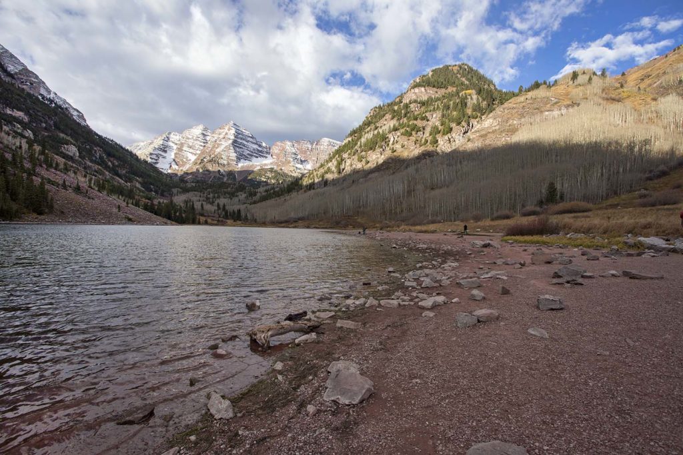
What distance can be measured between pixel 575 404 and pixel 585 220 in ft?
137

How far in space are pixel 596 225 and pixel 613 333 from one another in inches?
1340

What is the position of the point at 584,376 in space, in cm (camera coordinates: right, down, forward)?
(432, 264, 500)

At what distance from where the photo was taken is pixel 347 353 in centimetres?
743

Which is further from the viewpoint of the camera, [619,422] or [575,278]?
[575,278]

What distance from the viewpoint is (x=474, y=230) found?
61750 mm

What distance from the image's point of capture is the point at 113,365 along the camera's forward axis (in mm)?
7098

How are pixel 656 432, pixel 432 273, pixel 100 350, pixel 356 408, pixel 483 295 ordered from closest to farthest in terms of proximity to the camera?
pixel 656 432 → pixel 356 408 → pixel 100 350 → pixel 483 295 → pixel 432 273

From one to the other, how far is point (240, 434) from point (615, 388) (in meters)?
6.05

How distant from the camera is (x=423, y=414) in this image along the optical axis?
4.43 metres

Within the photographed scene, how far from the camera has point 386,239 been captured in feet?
183

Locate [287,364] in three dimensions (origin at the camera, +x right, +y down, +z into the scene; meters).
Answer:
(-1.36, 3.44, 7.05)

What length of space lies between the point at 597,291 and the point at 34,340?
61.3 feet

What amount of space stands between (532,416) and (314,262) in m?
22.0

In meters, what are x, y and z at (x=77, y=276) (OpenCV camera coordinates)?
(-16.25, 3.00, 17.33)

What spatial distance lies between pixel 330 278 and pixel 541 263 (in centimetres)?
1376

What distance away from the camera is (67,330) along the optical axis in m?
9.20

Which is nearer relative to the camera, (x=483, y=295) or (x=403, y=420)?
(x=403, y=420)

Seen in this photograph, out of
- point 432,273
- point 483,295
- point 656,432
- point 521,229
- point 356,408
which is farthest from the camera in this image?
point 521,229

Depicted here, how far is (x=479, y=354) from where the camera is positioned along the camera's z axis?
6328 mm

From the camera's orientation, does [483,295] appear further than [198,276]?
No

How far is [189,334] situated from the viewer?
29.8ft

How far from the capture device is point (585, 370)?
5.19m
